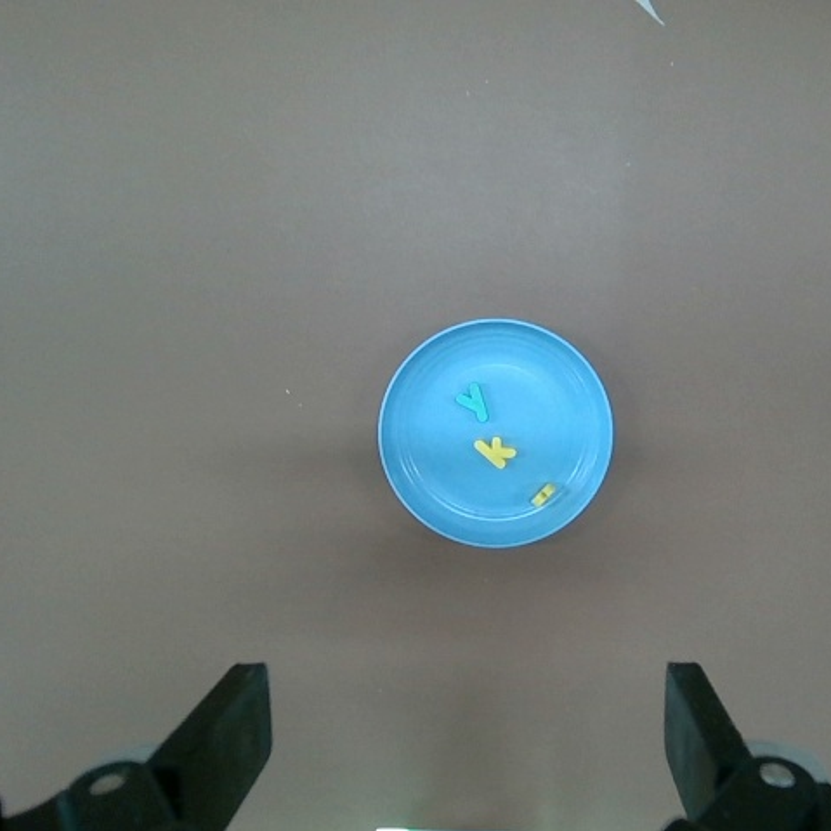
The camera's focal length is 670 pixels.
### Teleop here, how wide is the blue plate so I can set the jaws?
Roughly 0.199 metres.

